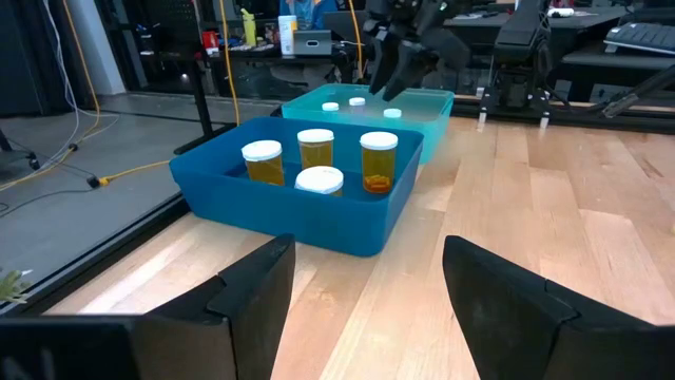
How far does the TCP still need to travel forward to reach the level of the blue bin at [343, 223]?
About 18.6 centimetres

Tell me whether the white cap at [261, 151] is left or right of the end effector.
Left

Along the approach vector, what's the offset from the TCP to the white cap at [261, 151]?
About 28.6 centimetres

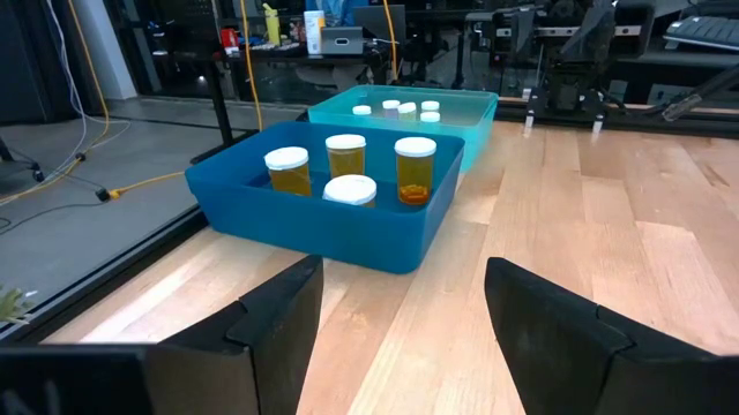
How far does the TCP still need to travel forward to reach the level of the blue bin at [378, 238]?
About 18.7 centimetres

Tell me whether the cap at [289, 157] is left or right of the end effector.
Left

Along the approach vector, what's the offset from the TCP to the cap at [289, 157]?
About 29.1 centimetres

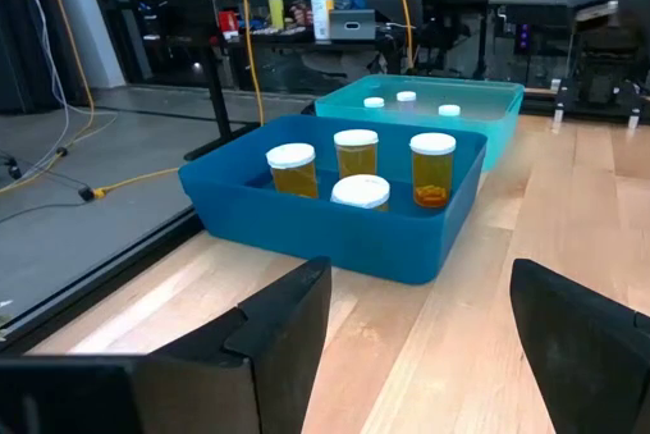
How far does the TCP still need to travel forward to reach the level of the white cap at [289, 156]?
About 28.6 centimetres

Tell me whether the white cap at [289, 156] is left or right of the end effector.
Left

Along the approach vector, what's the offset from the TCP to the blue bin at [392, 243]?
About 18.5 centimetres

